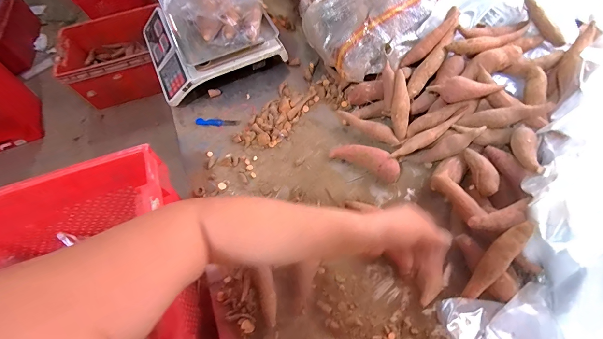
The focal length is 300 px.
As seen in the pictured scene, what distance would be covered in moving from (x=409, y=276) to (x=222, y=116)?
55.8cm

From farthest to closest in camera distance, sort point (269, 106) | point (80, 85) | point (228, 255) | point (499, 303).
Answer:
point (80, 85)
point (269, 106)
point (499, 303)
point (228, 255)

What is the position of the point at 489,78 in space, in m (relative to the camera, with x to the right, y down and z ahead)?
(0.380, -0.184, 0.614)

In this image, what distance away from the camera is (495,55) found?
0.623 m

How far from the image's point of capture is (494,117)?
23.35 inches

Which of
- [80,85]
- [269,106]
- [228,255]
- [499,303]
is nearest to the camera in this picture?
[228,255]

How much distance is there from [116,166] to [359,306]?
1.693 ft

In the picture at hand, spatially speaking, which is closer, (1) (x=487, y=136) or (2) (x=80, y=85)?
(1) (x=487, y=136)

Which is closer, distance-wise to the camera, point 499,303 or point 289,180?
point 499,303

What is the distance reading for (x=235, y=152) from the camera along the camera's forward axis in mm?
712

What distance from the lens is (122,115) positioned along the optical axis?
1922 millimetres

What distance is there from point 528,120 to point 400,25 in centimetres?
32.6

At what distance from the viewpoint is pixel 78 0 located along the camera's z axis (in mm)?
1973

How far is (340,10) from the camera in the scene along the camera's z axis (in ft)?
2.324

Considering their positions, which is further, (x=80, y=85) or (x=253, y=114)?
(x=80, y=85)

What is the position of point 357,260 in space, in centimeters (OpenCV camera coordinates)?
(10.5, 17.0, 57.0)

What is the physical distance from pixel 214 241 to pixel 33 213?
0.469 meters

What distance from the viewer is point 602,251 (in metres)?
0.433

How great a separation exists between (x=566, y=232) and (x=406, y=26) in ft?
1.629

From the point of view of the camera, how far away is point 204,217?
363 mm

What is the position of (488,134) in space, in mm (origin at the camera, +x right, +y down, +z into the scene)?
(373, -69, 606)

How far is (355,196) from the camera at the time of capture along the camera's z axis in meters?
0.644

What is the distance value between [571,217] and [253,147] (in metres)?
0.592
